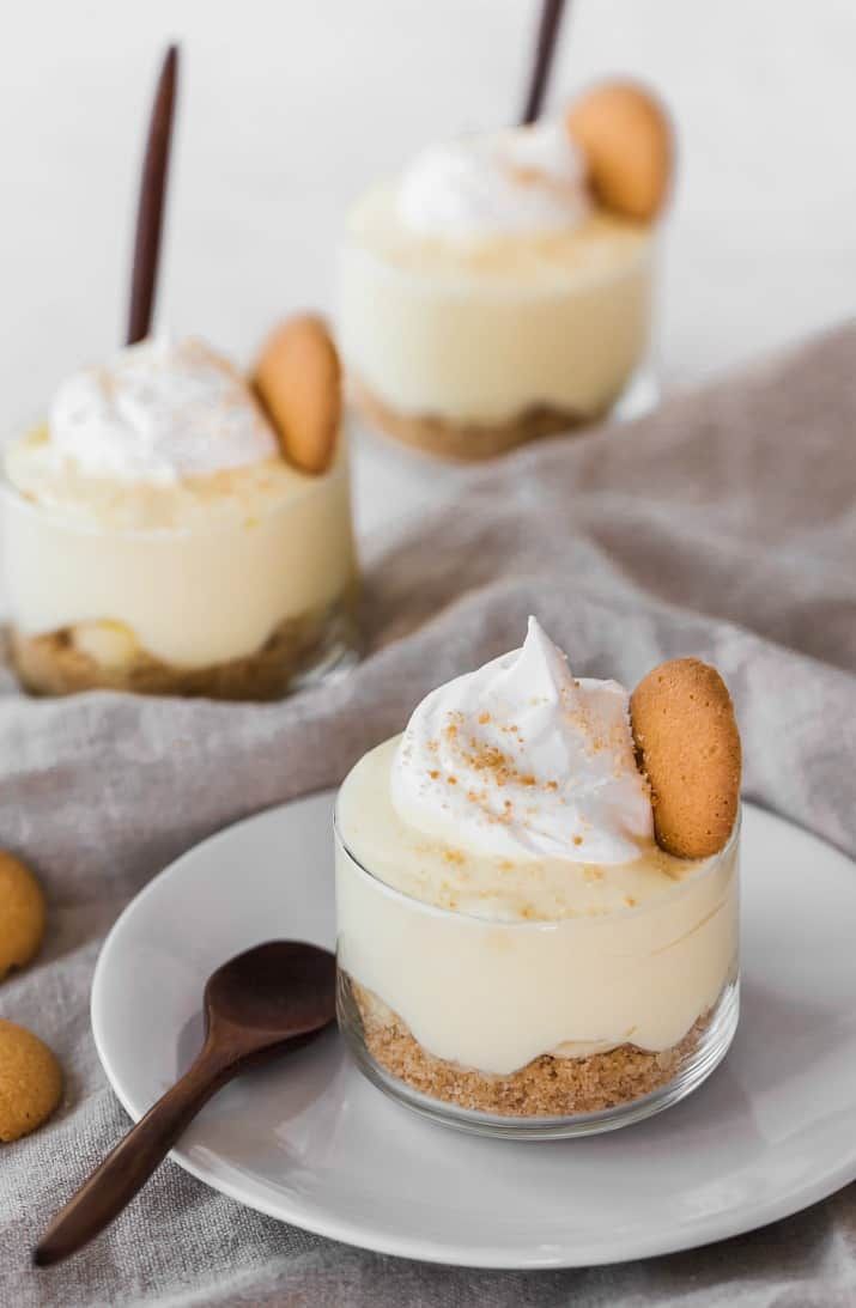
The overall length of the small glass cup near 539,1003 works out to 3 in.
In camera coordinates, the small glass cup near 539,1003 has a depth of 20 in.
Side to side, the width of the whipped cream swirl near 524,764 is about 2 in.
The distance of the wooden spoon near 232,1045 from the whipped cream swirl near 524,764 is about 3 in.
